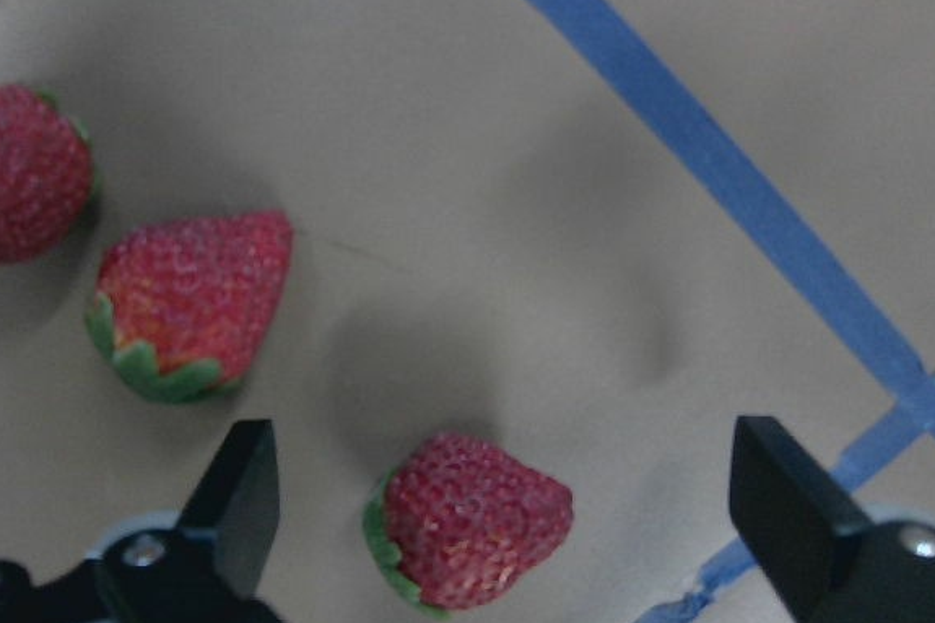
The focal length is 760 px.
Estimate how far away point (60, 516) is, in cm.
15.8
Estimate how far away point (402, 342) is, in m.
0.15
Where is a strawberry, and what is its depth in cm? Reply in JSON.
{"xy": [189, 290], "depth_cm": 12.0}
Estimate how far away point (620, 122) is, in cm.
14.3
